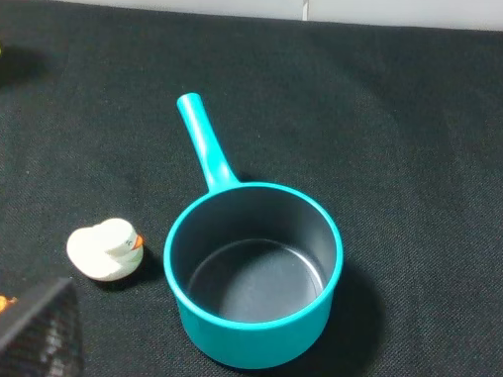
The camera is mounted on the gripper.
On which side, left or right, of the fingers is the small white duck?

I'd say left.

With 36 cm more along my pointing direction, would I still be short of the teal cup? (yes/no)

No.

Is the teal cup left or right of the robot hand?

Left, I think.

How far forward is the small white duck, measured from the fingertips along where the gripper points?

Looks like 25.8 cm.

